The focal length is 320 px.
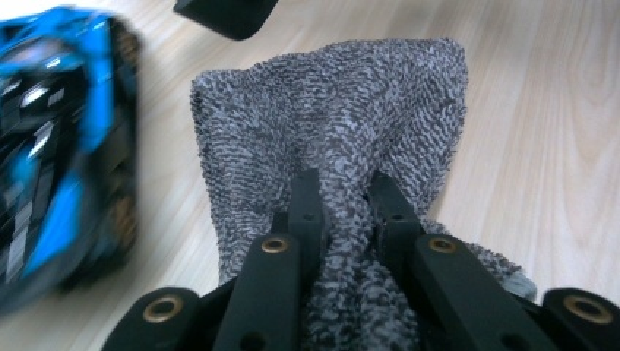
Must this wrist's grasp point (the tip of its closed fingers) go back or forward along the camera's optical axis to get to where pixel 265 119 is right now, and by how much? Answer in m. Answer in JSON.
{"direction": "forward", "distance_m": 0.019}

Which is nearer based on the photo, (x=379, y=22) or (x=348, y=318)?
(x=348, y=318)

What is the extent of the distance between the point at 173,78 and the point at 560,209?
0.196 metres

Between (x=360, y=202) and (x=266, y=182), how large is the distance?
0.129ft

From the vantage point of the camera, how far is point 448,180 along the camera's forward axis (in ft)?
0.474

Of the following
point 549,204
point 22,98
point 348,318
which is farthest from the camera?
point 549,204

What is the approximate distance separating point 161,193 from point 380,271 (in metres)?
0.101

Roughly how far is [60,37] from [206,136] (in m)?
0.088

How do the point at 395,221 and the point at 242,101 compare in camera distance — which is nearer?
the point at 395,221

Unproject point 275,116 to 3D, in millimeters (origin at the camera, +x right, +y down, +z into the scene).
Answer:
(-14, -25, 133)

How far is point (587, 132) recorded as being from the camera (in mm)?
161

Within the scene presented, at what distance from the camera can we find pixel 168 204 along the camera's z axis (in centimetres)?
13.4

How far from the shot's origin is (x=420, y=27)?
7.45 inches

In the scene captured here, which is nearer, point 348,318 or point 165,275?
point 348,318

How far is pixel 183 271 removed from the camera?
0.401 feet

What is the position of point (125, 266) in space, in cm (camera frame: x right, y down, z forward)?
(-7.1, 3.6, 12.2)

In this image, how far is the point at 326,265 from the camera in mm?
74

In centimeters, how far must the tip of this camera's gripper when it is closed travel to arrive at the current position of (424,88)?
5.2

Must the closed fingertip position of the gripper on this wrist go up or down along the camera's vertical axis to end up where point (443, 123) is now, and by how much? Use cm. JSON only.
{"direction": "up", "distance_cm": 2.6}

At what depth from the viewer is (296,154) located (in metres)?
0.121

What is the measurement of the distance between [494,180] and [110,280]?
16.8 centimetres

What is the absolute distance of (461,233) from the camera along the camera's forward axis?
13.4cm

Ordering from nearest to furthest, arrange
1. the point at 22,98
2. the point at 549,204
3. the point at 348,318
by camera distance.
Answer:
the point at 348,318 < the point at 22,98 < the point at 549,204

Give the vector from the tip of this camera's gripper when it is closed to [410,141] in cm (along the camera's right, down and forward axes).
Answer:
(2.6, -1.9, 0.2)

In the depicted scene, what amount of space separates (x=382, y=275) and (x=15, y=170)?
0.121m

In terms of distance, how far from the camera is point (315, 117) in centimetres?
12.6

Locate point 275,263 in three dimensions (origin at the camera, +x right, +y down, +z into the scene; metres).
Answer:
(-0.007, 0.018, 0.064)
